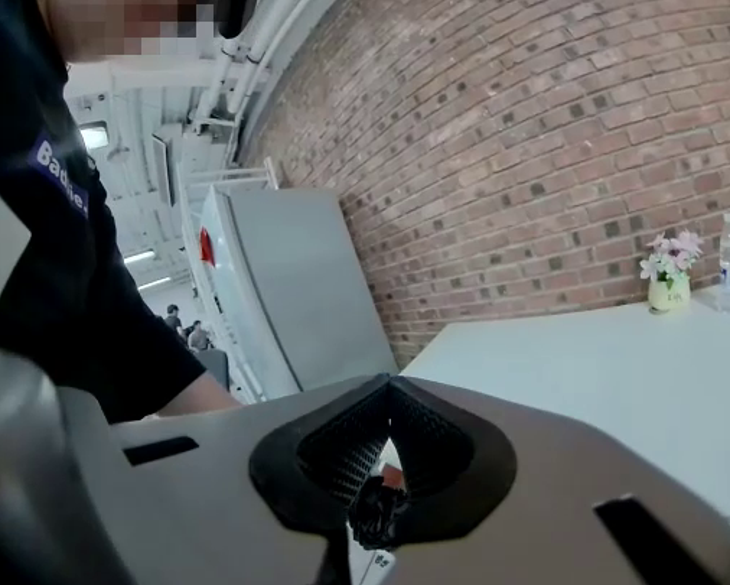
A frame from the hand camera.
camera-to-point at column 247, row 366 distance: 108.4 centimetres.
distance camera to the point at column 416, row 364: 68.3 centimetres.
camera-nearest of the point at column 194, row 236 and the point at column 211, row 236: The point at column 211, row 236.
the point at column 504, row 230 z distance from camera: 58.8 centimetres.
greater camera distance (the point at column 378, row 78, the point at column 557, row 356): The point at column 378, row 78.
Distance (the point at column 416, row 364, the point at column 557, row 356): 40.9 centimetres.
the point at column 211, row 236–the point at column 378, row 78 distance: 91.1 centimetres.
